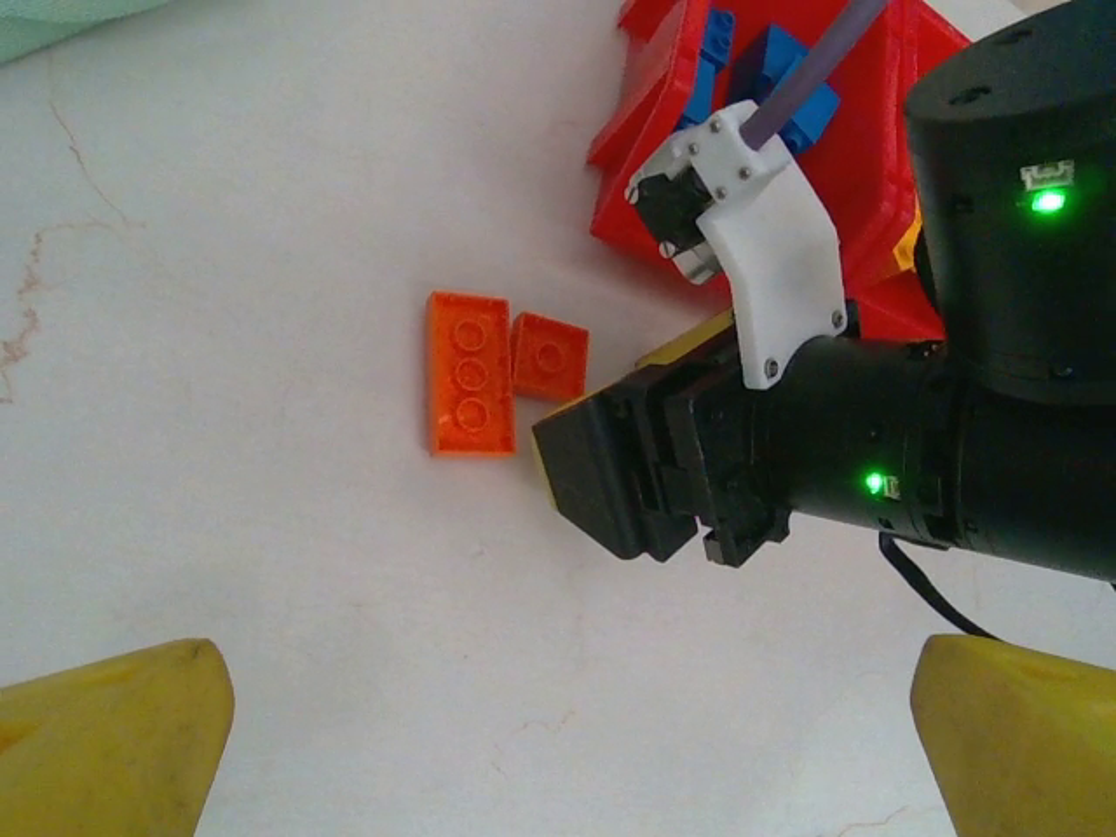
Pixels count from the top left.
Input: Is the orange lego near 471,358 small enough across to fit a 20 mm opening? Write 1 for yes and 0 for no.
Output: 0
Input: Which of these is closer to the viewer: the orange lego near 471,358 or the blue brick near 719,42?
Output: orange lego
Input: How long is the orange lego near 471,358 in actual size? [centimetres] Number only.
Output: 6.4
